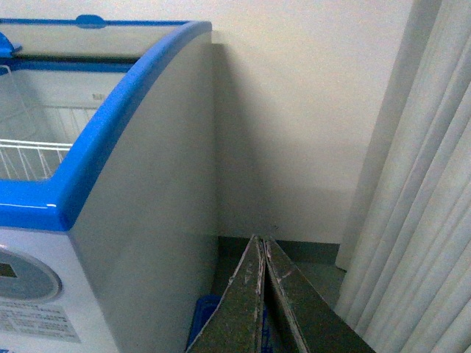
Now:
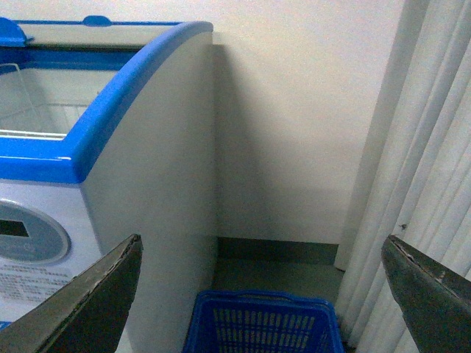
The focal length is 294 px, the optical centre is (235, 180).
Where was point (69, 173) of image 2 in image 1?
[55, 222]
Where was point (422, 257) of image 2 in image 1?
on the gripper
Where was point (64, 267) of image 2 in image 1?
[56, 304]
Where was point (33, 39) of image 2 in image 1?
[21, 48]
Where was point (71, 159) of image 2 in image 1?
[56, 206]
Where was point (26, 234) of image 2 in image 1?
[14, 275]
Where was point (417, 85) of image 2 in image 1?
[426, 93]
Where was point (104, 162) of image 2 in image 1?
[94, 200]
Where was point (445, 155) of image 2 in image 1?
[454, 170]
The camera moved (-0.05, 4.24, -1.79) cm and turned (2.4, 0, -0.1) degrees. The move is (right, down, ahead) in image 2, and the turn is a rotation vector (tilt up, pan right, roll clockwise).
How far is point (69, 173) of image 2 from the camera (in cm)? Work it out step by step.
In image 1: (55, 222)
Lens distortion: small
With the camera's turn undone = (55, 222) rotated by (-2.4, 0, 0.1) degrees = (54, 234)
Shift in y = 234 - 173 = 61 px
Pixels from centre = 234 - 180 = 54 px
Depth = (focal length · move down - pixels from centre · move ahead) / shift = (294 · 4.24 - 54 · (-1.79)) / 61 = (1246.56 - (-96.66)) / 61 = 1343.22 / 61 = 22.0 cm
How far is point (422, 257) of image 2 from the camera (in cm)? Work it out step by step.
In image 1: it moves with the camera, so can't triangulate
Depth ≈ 8.3 cm
